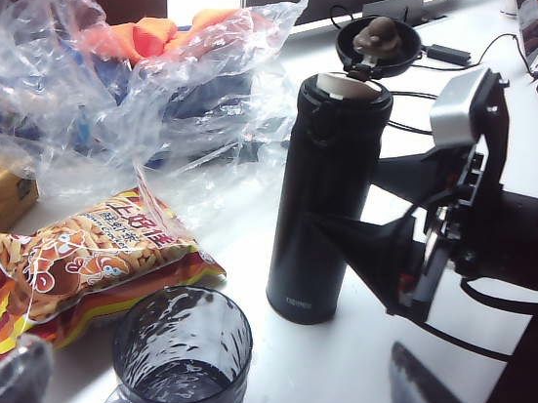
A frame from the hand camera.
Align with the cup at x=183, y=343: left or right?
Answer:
For the cup at x=183, y=343, it's left.
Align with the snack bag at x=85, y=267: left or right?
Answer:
For the snack bag at x=85, y=267, it's left.
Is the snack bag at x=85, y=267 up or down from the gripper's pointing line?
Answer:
Move down.
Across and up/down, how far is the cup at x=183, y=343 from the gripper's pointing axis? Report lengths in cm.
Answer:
Move 4.3 centimeters to the left and 16.4 centimeters down.
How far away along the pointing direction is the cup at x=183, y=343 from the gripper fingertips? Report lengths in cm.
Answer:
It's 14.6 centimeters.
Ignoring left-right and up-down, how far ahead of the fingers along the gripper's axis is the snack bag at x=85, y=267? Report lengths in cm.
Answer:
Approximately 18.6 centimeters.
